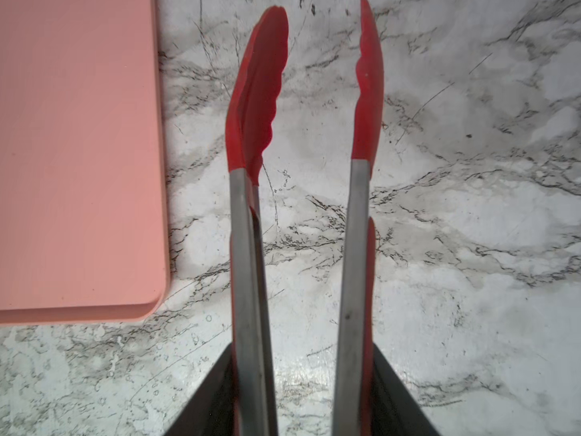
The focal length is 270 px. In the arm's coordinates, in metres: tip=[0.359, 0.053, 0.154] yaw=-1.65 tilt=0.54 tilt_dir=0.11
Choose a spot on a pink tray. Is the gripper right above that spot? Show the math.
Pink tray: pixel (48, 222)
Where the gripper would land: (319, 276)
Error right in the picture ≈ -0.267 m
Error up in the picture ≈ 0.047 m
Picture right, in the arm's axes = (cos(yaw), sin(yaw)) = (cos(-1.65), sin(-1.65)) = (-0.079, -0.997)
Picture up, in the arm's axes = (-sin(yaw), cos(yaw)) = (0.997, -0.079)
Move = error right × picture right + error up × picture up = -0.267 × (-0.079, -0.997) + 0.047 × (0.997, -0.079) = (0.068, 0.262) m
Target = tip + move = (0.359, 0.053) + (0.068, 0.262) = (0.427, 0.315) m
Length of the move = √(0.068² + 0.262²) = 0.271 m
Lined up (within 0.02 m)? 0.271 ≥ 0.02, so no
